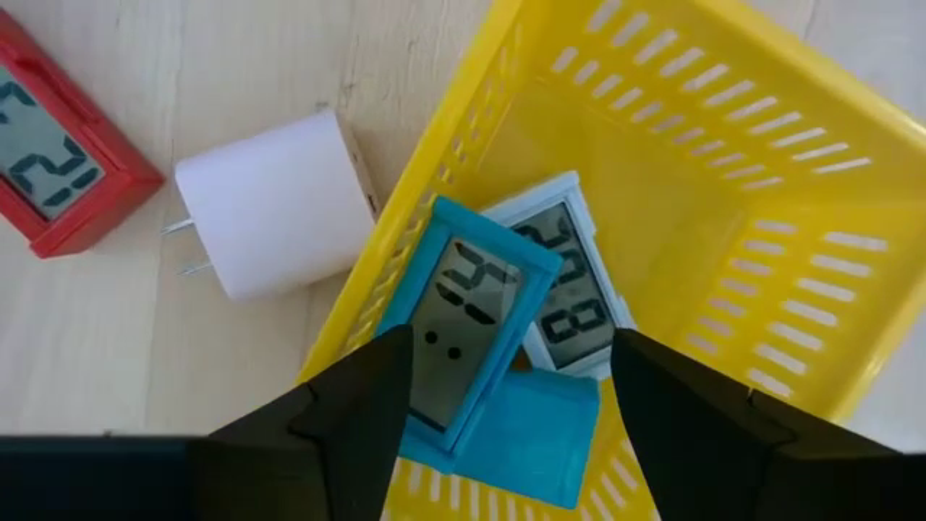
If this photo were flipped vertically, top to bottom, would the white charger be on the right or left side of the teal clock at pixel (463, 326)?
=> left
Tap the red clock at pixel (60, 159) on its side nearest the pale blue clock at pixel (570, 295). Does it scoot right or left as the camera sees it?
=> left
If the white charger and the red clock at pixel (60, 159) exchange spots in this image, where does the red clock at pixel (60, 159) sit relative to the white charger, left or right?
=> right
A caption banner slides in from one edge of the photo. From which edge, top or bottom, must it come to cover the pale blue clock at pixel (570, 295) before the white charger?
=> bottom
